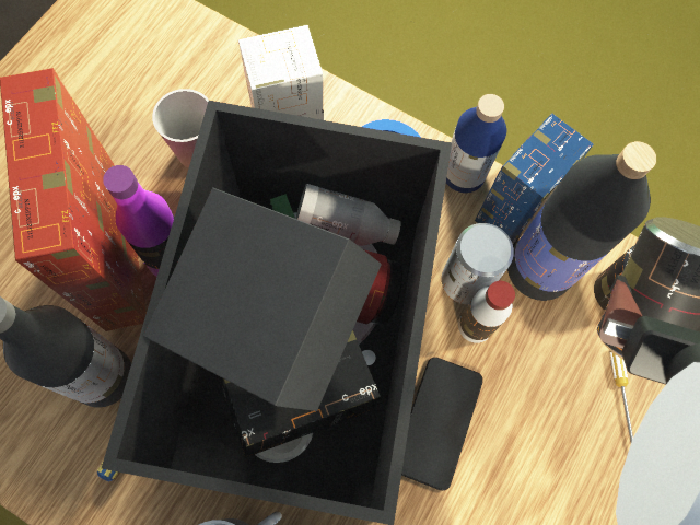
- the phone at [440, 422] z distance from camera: 83.7 cm
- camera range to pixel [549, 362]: 87.3 cm
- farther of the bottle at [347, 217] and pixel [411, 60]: Pixel [411, 60]
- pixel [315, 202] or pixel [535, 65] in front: Pixel [315, 202]
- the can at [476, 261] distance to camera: 78.5 cm
